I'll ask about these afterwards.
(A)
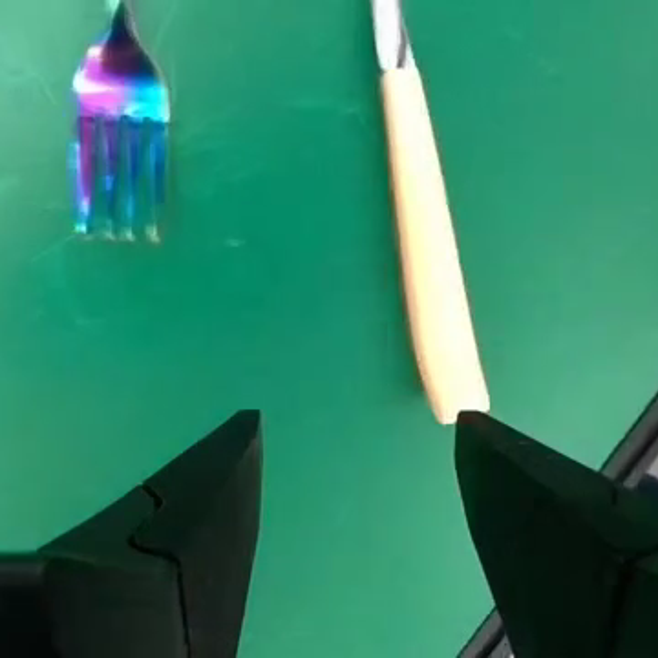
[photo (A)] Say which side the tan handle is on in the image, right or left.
Right.
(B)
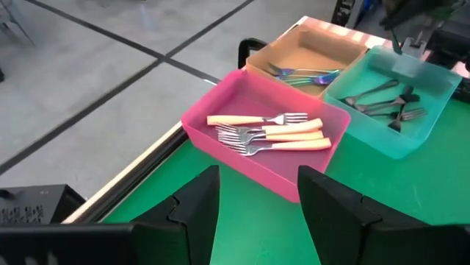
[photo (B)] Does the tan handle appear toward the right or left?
Right.
